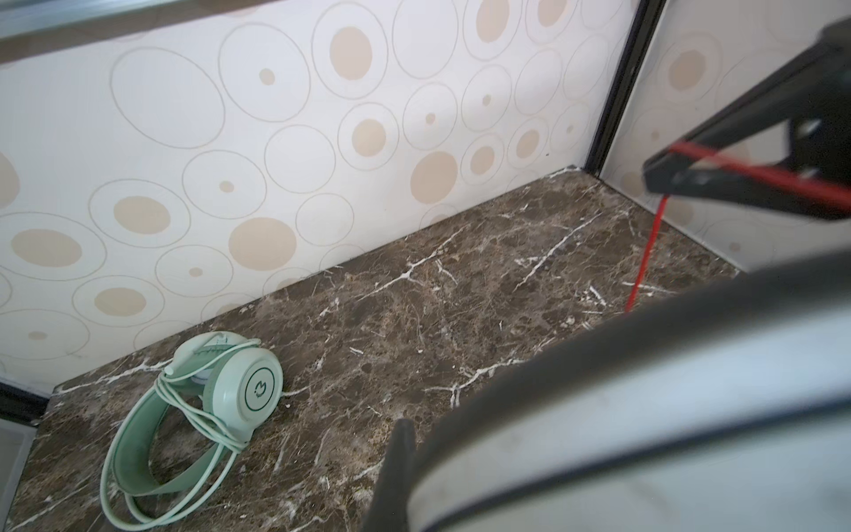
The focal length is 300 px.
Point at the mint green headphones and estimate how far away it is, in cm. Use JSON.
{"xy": [220, 368], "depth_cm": 37.4}
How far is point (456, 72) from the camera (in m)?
0.48
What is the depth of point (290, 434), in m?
0.41
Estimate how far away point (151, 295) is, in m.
0.48
